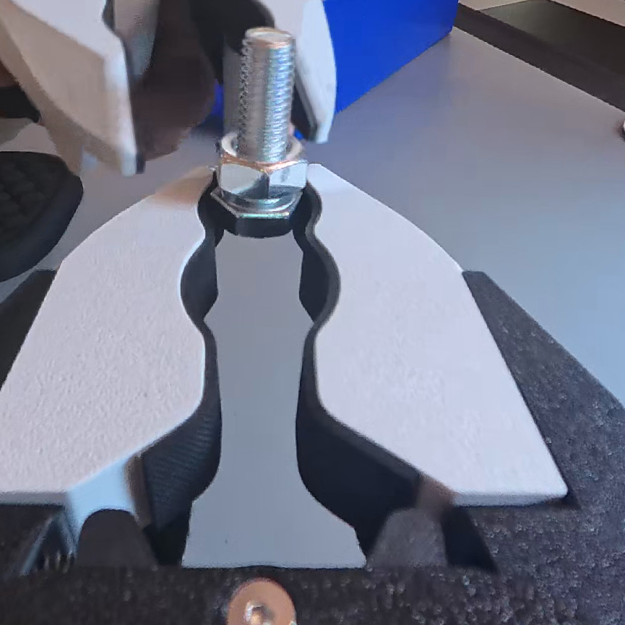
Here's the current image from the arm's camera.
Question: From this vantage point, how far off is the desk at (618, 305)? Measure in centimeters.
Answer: 30.3 centimetres.

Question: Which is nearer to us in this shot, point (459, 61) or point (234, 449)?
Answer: Point (234, 449).

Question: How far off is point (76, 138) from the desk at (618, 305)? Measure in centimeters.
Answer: 27.6 centimetres.

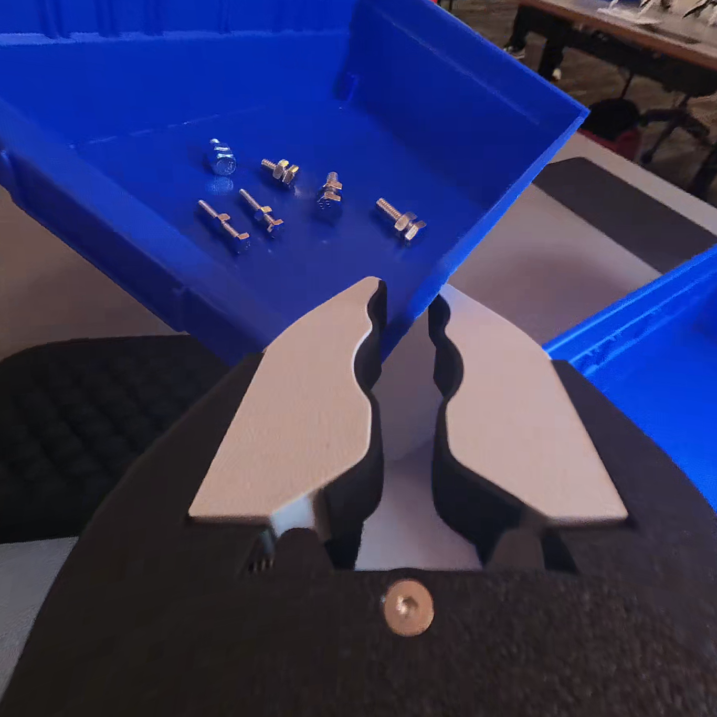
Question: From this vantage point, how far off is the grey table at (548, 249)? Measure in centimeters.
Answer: 42.1 centimetres.

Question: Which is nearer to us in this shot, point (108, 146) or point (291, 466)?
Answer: Point (291, 466).

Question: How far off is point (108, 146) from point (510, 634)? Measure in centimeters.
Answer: 27.5 centimetres.

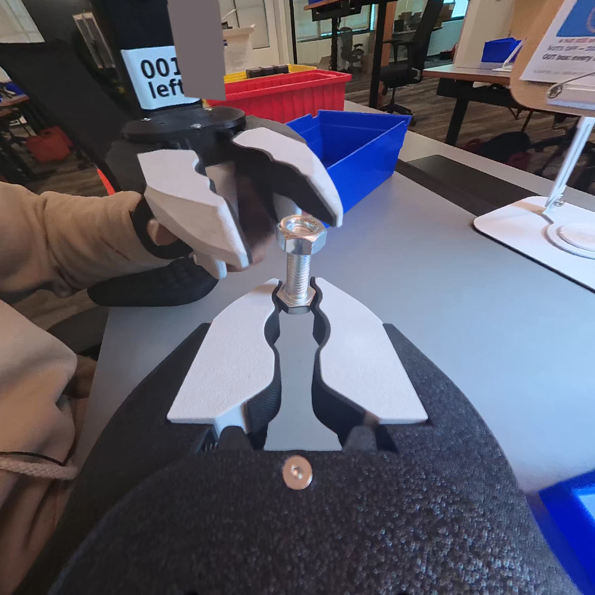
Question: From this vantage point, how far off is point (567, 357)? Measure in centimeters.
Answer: 23.0 centimetres.

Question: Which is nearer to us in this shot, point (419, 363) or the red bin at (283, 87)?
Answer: Point (419, 363).

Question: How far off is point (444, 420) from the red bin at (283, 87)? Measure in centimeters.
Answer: 86.5 centimetres.

